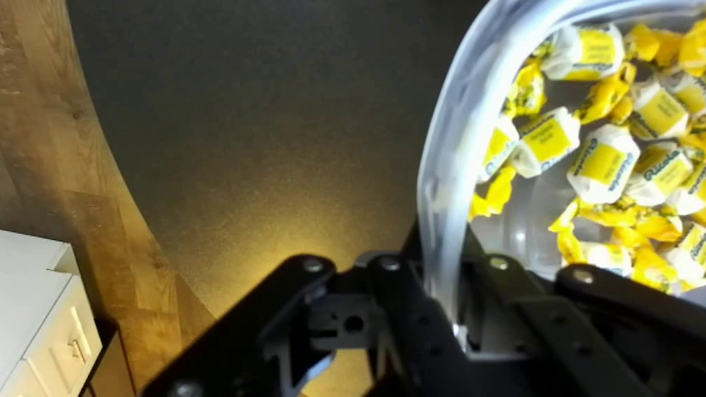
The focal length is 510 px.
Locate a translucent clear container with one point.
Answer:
(445,156)

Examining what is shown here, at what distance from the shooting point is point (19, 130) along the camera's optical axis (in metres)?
1.333

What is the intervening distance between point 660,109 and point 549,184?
0.047 metres

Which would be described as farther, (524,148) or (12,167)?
(12,167)

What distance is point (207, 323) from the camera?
1929 millimetres

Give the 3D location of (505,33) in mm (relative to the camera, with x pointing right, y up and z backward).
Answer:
(42, 46, -142)

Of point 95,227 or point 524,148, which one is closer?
point 524,148

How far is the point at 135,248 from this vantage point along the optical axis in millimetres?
1643

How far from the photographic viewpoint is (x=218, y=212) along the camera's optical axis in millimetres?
367

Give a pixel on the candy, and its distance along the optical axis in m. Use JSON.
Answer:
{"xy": [658, 162], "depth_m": 0.195}

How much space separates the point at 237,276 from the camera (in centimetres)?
41.9

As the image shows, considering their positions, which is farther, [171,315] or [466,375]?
[171,315]

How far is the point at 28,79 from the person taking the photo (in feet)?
3.989

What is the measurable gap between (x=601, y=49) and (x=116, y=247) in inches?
67.66

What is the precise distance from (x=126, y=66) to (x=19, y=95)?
1.199 metres

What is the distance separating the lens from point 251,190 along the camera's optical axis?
13.70 inches

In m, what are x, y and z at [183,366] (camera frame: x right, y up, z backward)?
(-0.031, -0.031, -0.092)

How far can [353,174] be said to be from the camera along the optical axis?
32.8cm

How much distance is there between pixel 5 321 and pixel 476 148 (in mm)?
1730
